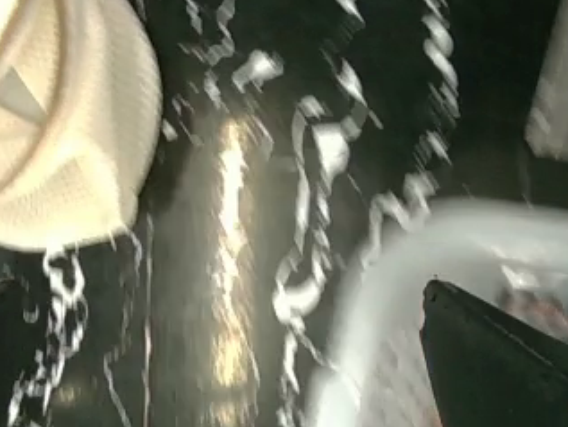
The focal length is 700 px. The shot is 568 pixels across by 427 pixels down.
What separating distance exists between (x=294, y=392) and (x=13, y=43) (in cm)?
20.8

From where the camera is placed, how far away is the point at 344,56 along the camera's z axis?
1.006ft

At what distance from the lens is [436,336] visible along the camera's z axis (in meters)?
0.144

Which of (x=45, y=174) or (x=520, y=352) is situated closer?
(x=520, y=352)

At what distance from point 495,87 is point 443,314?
0.578 ft

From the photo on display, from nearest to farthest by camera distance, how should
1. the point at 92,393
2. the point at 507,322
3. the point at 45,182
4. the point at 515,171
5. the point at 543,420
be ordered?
the point at 543,420 → the point at 507,322 → the point at 515,171 → the point at 45,182 → the point at 92,393

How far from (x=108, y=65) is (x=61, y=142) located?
0.040 metres

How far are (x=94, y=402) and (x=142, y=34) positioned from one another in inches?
7.79

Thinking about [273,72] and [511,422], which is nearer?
[511,422]

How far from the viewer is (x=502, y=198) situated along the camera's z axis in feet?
0.980

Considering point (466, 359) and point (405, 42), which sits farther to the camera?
point (405, 42)

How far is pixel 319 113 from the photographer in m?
0.314

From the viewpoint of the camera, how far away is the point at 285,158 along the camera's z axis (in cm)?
32.2

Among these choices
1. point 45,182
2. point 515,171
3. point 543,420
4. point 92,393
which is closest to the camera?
point 543,420

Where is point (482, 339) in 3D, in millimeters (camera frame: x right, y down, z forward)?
(32, 21, 118)

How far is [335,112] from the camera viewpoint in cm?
31.2

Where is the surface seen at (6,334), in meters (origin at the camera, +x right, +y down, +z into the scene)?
(-0.056, 0.024, 0.138)

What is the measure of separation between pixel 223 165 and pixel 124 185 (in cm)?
4.7

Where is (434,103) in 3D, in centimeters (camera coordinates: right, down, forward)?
(6.2, -4.6, 30.0)

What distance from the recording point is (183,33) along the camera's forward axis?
12.81 inches

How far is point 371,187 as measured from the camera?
313 mm

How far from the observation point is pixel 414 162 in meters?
0.306

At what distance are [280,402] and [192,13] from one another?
0.625 ft
